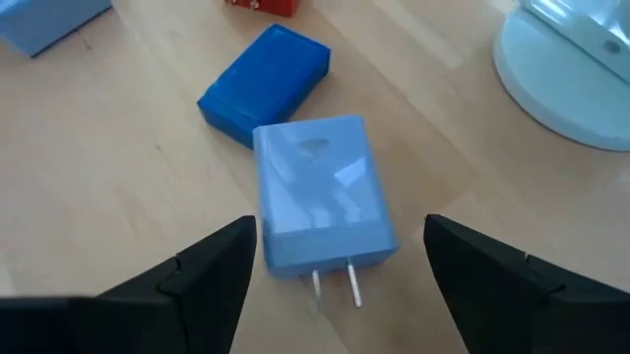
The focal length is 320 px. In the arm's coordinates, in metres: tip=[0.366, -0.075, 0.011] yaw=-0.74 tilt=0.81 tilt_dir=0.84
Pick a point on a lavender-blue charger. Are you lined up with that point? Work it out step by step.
Lavender-blue charger: at (325, 192)
Going straight down, the gripper lands at: (344, 229)
Offset right in the picture ≈ -0.006 m
Offset up in the picture ≈ 0.013 m
Picture right, in the arm's axes = (cos(yaw), sin(yaw)) = (cos(-0.74), sin(-0.74)) = (0.738, -0.674)
Picture up, in the arm's axes = (-sin(yaw), cos(yaw)) = (0.674, 0.738)
Move = offset right * picture right + offset up * picture up = -0.006 * (0.738, -0.674) + 0.013 * (0.674, 0.738) = (0.004, 0.014) m
Goal = tip + move = (0.366, -0.075) + (0.004, 0.014) = (0.370, -0.061) m
Length of the move = sqrt(0.004^2 + 0.014^2) = 0.015 m
Lined up (within 0.02 m)? 0.015 < 0.02, so yes
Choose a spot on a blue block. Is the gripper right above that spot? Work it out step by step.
Blue block: at (266, 82)
Going straight down, the gripper lands at: (344, 229)
Offset right in the picture ≈ -0.033 m
Offset up in the picture ≈ 0.072 m
Picture right, in the arm's axes = (cos(yaw), sin(yaw)) = (cos(-0.74), sin(-0.74)) = (0.738, -0.674)
Picture up, in the arm's axes = (-sin(yaw), cos(yaw)) = (0.674, 0.738)
Move = offset right * picture right + offset up * picture up = -0.033 * (0.738, -0.674) + 0.072 * (0.674, 0.738) = (0.024, 0.075) m
Goal = tip + move = (0.366, -0.075) + (0.024, 0.075) = (0.390, 0.000) m
Length of the move = sqrt(0.024^2 + 0.075^2) = 0.079 m
Lined up (within 0.02 m)? 0.079 >= 0.02, so no
